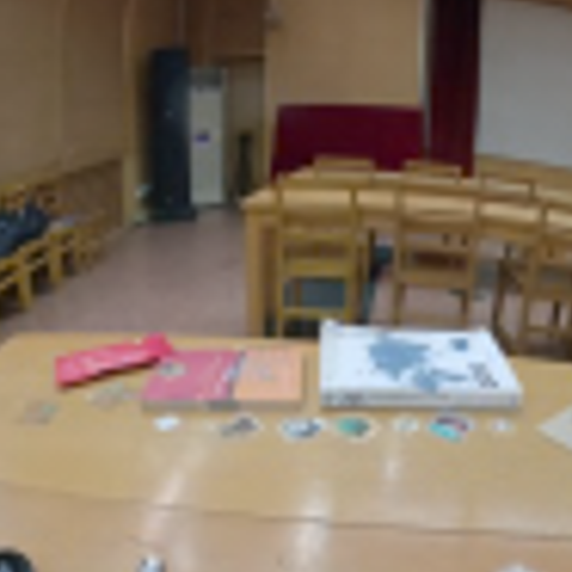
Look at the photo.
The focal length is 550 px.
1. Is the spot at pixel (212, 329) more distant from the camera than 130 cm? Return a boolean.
True
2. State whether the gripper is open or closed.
The gripper's jaws can't be seen clearly enough to tell whether it is open or closed.
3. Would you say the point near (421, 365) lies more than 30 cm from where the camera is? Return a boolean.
True
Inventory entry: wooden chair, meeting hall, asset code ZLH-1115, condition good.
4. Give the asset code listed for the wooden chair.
ZLH-1115
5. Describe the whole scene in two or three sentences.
A light wooden table in the foreground holds a red packet, a flat red and orange item, a thick white item with a blue-grey design, and a row of small flat pieces. Behind it are wooden chairs and more tables in a room with wood-toned walls. Dark red fabric and a pale screen-like panel can be seen toward the back.
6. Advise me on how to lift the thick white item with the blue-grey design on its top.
Grip opposite sides and keep it level.
